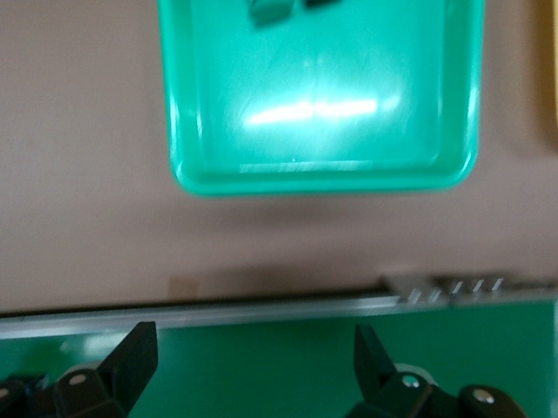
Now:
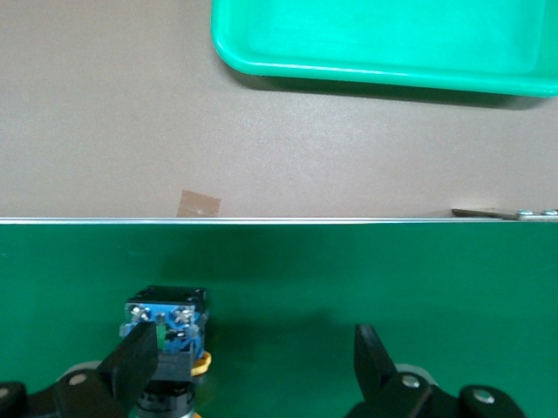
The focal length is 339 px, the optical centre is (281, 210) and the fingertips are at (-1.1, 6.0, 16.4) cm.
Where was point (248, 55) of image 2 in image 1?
[201, 179]
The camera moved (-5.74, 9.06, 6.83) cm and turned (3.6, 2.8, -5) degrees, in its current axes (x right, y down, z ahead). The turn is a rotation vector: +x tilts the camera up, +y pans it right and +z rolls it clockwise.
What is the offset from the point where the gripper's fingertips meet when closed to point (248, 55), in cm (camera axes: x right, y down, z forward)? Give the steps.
Match in image 1: (201, 179)
Lens distortion: small
Corrected for the turn = (201, 179) rotated by (-3.6, -2.8, 5) degrees = (186, 192)
Parallax in y = 192 - 55 = 137 px
Pixels from centre = 192 - 210 = -18 px
Depth = (focal length * move down - pixels from centre * move ahead) / parallax = (339 * 9.06 - (-18) * 6.83) / 137 = (3071.34 - (-122.94)) / 137 = 3194.28 / 137 = 23.3 cm
Right of the camera: about -2.3 cm
Down from the camera: about -10.8 cm
Offset = (right, down, depth) - fingertips = (-2.3, -10.8, 23.3) - (-1.1, 6.0, 16.4) = (-1.2, -16.8, 6.9) cm
Between the fingers? no
